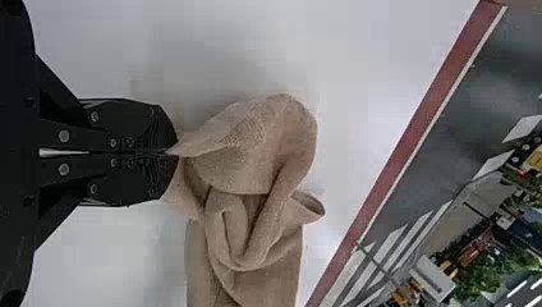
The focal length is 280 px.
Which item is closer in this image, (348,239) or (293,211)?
(293,211)

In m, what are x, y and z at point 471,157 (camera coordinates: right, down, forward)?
(3.320, 0.094, 4.556)

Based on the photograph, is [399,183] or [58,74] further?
[399,183]

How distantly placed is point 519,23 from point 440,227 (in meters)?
5.16

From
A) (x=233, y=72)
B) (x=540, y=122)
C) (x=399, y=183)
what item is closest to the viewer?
(x=233, y=72)

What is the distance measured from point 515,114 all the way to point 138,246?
19.911 feet

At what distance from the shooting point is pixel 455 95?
8.954 ft

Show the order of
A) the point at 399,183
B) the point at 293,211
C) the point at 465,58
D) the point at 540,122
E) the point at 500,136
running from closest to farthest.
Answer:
1. the point at 293,211
2. the point at 465,58
3. the point at 399,183
4. the point at 500,136
5. the point at 540,122

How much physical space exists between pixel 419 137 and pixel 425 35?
8.970 feet

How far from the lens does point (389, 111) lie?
467 mm

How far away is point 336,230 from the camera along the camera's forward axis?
2.113ft

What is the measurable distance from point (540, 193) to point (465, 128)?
5.09 metres

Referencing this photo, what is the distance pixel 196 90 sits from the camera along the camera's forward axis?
0.25 metres

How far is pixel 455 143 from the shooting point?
363.4 centimetres

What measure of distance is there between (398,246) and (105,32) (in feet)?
19.12

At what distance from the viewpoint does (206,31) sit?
0.741 feet

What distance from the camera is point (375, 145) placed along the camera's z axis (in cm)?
50.6

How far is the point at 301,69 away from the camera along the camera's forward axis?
0.31 meters

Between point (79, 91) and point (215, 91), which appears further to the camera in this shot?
point (215, 91)

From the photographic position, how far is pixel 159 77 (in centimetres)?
22.5

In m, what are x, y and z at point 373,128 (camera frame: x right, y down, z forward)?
(0.175, -0.040, 0.470)

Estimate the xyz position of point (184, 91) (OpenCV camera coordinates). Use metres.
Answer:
(-0.076, -0.054, 0.244)

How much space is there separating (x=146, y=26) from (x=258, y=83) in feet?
0.39
